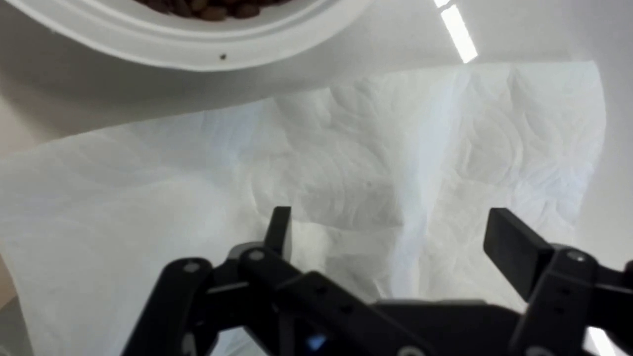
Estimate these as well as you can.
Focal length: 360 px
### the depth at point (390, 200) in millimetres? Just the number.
173

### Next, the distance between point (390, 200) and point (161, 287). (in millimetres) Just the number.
109

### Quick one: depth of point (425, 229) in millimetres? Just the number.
190

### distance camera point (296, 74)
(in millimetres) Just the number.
170

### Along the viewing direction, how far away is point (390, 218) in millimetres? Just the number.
174

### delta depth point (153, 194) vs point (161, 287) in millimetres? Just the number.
64

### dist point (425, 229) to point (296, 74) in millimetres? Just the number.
102

